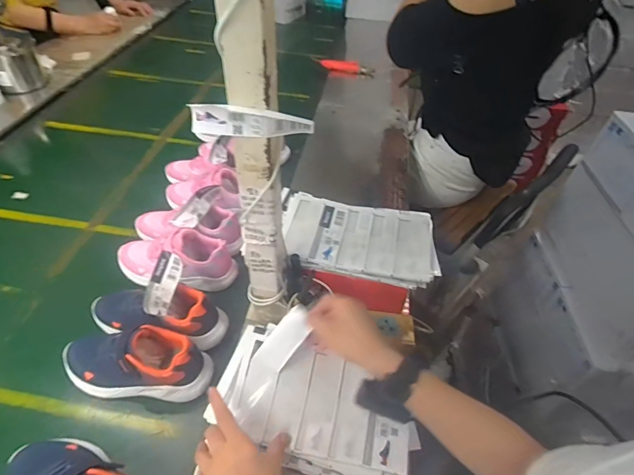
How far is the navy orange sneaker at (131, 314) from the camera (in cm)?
63.7
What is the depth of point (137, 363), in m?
0.550
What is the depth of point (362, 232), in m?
0.660
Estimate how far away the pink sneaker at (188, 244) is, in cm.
73.3
